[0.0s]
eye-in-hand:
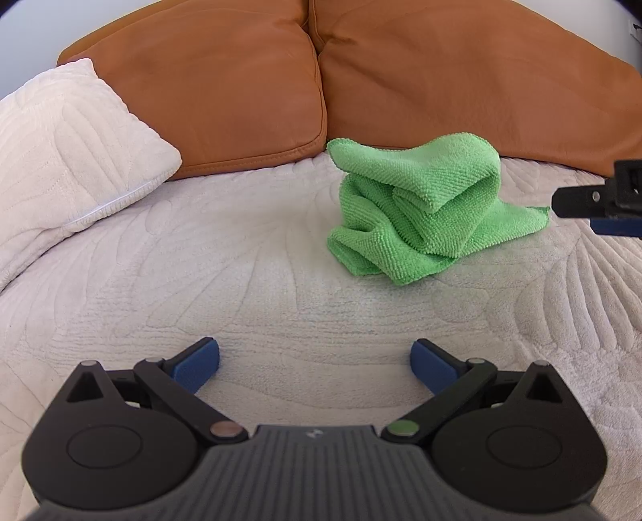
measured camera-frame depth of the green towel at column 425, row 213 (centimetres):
16.3
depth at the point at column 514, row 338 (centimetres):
13.6
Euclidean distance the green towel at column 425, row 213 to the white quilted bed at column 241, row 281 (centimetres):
11.8
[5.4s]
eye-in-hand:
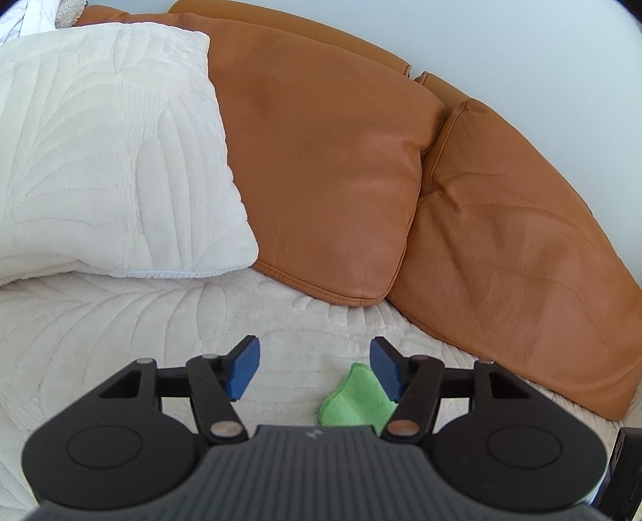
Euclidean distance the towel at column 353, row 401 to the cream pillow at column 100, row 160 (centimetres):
29.3
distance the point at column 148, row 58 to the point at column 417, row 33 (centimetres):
60.9
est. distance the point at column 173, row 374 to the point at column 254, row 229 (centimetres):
26.1
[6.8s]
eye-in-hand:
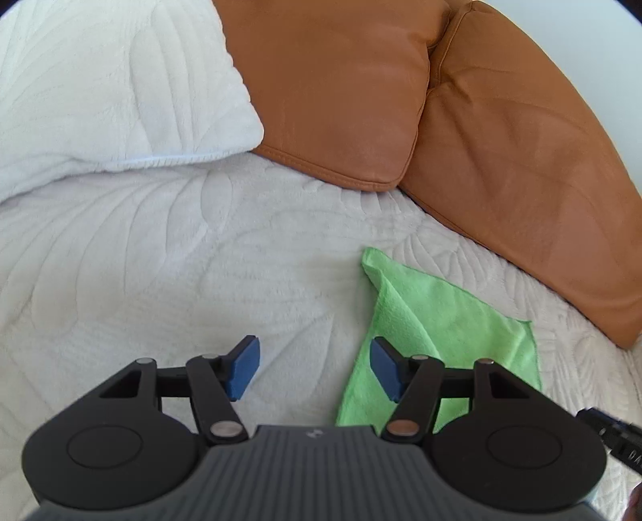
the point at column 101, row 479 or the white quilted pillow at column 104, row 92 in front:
point at column 101, row 479
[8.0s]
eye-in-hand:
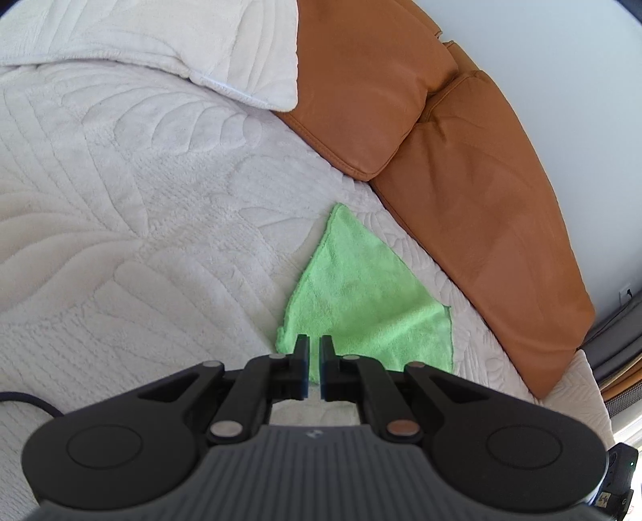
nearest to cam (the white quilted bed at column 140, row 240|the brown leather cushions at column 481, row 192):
white quilted bed
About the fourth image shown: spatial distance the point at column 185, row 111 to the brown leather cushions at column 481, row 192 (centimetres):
52.9
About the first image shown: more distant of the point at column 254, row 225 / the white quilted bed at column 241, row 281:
point at column 254, row 225
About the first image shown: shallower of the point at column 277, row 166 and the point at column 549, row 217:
point at column 549, row 217
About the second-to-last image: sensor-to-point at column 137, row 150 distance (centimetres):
19.3
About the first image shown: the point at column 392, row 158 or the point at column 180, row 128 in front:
point at column 392, row 158
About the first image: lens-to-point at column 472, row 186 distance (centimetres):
16.0
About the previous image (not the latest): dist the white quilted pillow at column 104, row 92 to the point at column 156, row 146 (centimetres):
6.6
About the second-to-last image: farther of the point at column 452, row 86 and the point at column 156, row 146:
point at column 452, row 86
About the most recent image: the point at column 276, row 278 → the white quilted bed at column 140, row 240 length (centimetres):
10.3
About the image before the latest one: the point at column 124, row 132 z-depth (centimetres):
17.6
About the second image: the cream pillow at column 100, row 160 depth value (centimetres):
17.9
